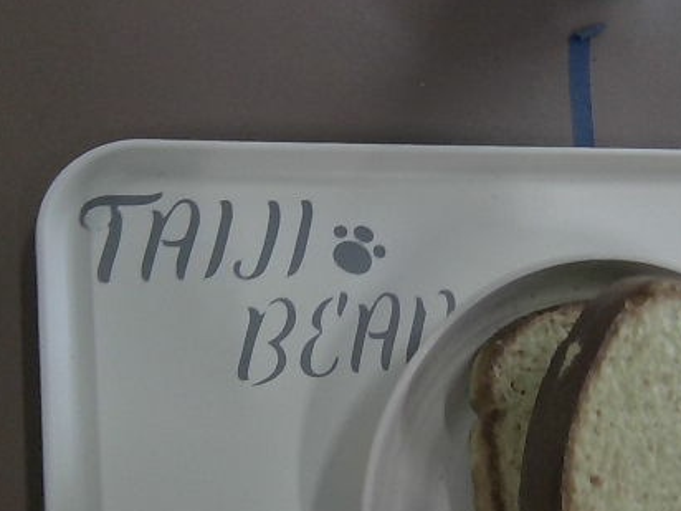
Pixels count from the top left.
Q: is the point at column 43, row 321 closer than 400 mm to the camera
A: yes
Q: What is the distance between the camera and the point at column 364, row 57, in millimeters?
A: 306
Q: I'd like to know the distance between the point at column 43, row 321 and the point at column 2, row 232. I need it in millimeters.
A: 36
